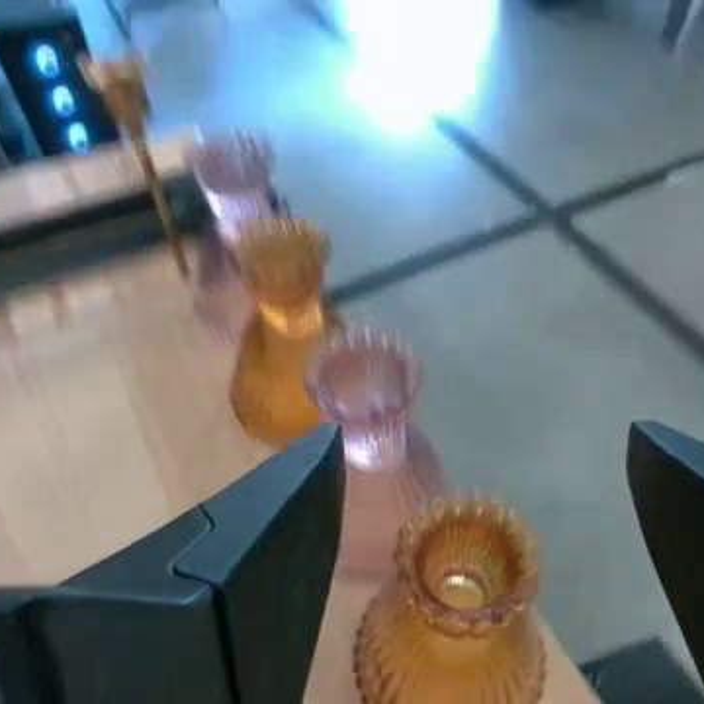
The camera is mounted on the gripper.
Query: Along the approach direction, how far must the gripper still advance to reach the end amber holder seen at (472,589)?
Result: About 40 mm, forward only.
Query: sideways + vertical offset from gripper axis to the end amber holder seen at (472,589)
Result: Shift 2 mm to the left and 64 mm down.
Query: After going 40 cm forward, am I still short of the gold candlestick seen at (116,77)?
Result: nope
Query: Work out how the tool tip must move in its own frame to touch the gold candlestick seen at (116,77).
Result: Measured from the fingertips in the gripper frame, the gold candlestick seen at (116,77) lies 176 mm to the left, 72 mm up and 254 mm forward.
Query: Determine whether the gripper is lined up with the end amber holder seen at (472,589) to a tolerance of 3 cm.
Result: nope
